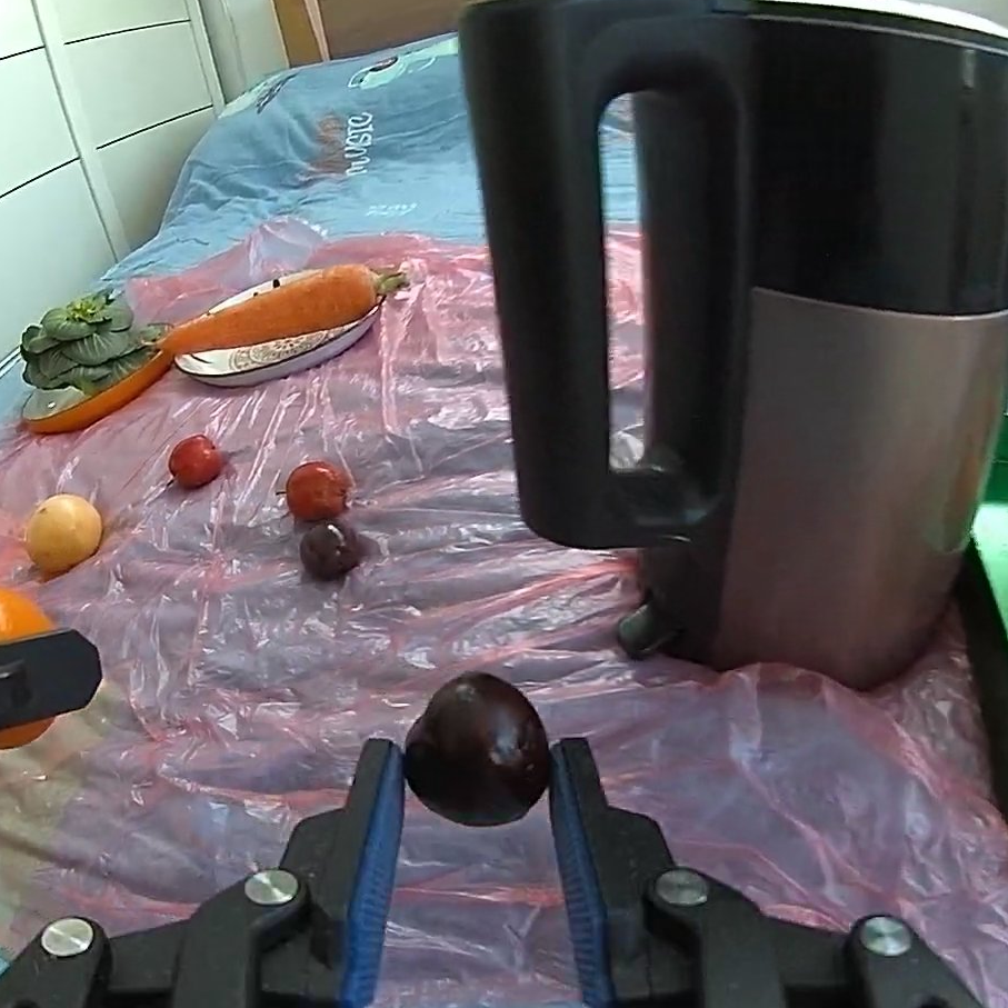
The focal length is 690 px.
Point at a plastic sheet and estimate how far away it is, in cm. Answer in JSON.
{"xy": [472, 458], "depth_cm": 35.5}
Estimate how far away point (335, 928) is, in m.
0.073
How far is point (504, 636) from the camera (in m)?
0.277
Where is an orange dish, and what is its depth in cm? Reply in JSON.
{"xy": [95, 402], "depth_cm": 51.1}
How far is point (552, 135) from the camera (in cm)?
11.1
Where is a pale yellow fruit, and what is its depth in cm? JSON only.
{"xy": [63, 532], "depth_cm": 36.8}
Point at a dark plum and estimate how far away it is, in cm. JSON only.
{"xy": [480, 749], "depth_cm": 11.1}
